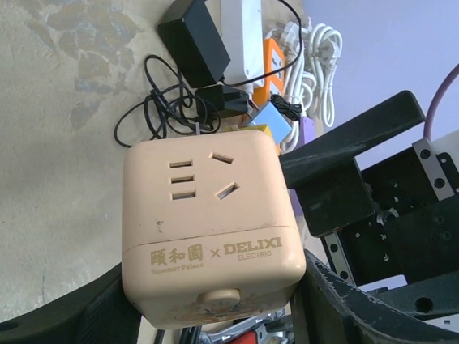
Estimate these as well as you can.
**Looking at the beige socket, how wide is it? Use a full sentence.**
From the image, the width of the beige socket is estimated at 54 mm.

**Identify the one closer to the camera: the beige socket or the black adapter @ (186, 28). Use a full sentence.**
Comparing the beige socket with the black adapter @ (186, 28), the nearer to the camera is the beige socket.

